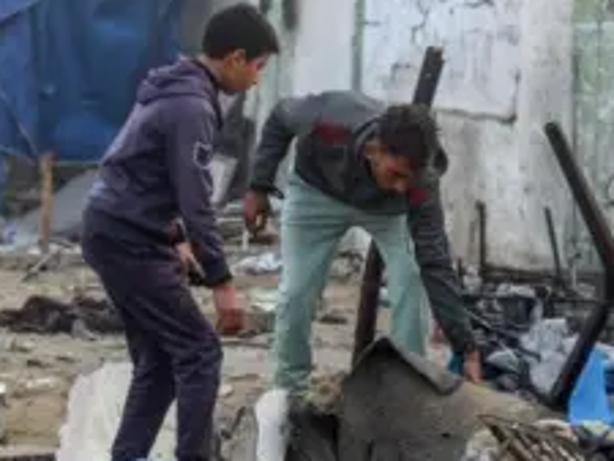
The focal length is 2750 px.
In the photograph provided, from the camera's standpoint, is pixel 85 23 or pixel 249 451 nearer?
pixel 249 451

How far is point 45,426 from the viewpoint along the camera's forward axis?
461 inches

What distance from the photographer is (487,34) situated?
16709 mm

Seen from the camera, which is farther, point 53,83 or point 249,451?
point 53,83

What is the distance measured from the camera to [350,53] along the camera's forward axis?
58.7ft

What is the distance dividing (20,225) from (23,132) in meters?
0.90

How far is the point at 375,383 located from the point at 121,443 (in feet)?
3.38

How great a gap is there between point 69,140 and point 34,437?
8.60 m

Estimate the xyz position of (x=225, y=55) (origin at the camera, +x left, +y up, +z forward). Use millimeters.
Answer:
(275, 586, 9226)

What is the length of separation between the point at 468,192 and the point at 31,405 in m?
5.20

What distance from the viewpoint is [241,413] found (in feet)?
33.4

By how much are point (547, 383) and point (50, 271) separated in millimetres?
6389

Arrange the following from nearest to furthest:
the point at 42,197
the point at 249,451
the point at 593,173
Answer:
the point at 249,451
the point at 593,173
the point at 42,197

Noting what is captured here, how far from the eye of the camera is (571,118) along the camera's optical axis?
15957 millimetres

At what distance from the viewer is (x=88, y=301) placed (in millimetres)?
15034

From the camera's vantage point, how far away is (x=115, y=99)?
20.0m

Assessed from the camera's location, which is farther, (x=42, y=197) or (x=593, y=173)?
(x=42, y=197)

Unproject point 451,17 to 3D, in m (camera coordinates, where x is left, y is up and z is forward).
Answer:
(-0.89, 1.31, 17.05)

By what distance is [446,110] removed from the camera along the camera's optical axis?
17.1 m

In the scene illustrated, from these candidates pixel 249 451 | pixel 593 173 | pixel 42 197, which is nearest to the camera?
pixel 249 451

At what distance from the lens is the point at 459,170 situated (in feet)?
55.4

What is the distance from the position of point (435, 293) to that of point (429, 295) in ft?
0.12

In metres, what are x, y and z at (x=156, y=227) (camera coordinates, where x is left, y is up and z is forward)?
(0.51, 0.01, 9.30)
